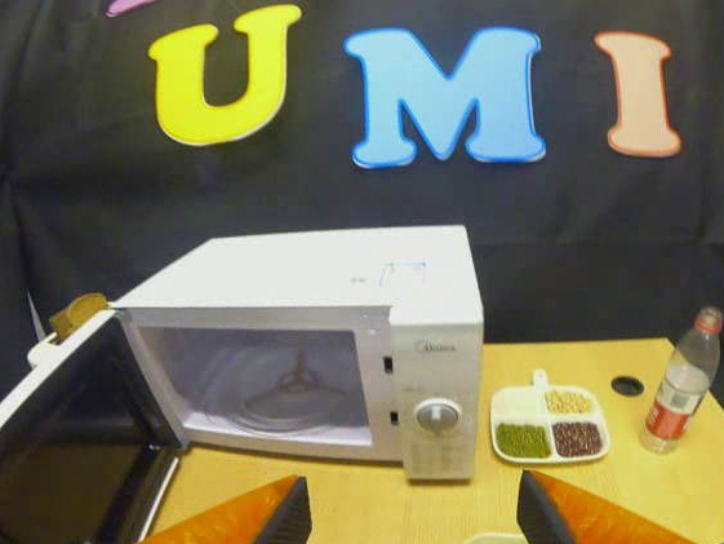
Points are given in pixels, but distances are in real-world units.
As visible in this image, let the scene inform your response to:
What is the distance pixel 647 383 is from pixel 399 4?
2.768 ft

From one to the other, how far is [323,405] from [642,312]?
2.137 feet

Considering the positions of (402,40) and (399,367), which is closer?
(399,367)

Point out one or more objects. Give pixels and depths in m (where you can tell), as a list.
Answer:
- white microwave (360, 292): 0.395 m
- water bottle (680, 381)

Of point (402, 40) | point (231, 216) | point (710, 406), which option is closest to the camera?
point (710, 406)

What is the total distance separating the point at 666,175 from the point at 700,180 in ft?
0.28

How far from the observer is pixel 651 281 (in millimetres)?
665

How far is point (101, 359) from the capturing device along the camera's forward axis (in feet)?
1.22

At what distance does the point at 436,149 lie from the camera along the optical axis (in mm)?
665

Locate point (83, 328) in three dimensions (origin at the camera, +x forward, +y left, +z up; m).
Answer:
(0.372, 0.310, -0.061)

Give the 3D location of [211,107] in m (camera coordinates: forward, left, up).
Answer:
(0.673, 0.287, 0.346)

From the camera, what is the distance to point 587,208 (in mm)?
650

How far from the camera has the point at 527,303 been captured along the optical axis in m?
0.73

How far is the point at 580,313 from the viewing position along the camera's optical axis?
71.3cm

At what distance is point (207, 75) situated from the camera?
0.65 m

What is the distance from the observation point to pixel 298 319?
14.90 inches

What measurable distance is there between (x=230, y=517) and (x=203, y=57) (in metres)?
0.81
